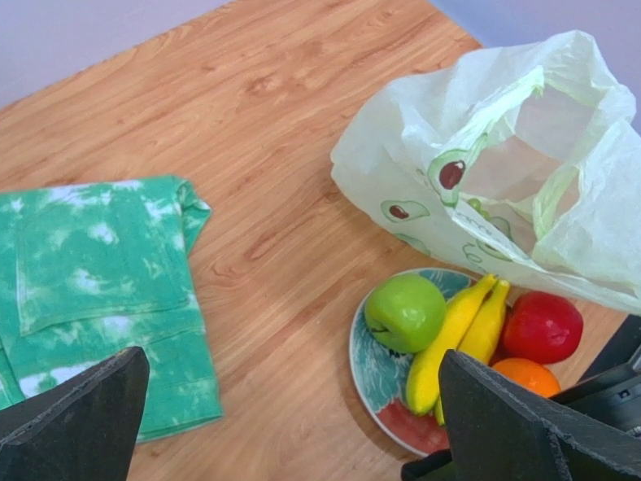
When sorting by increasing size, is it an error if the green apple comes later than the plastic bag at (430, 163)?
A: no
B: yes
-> B
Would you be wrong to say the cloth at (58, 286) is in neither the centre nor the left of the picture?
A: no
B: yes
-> B
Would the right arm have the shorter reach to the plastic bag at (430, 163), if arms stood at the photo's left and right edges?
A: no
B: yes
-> B
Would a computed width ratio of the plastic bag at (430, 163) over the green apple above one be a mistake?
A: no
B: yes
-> A
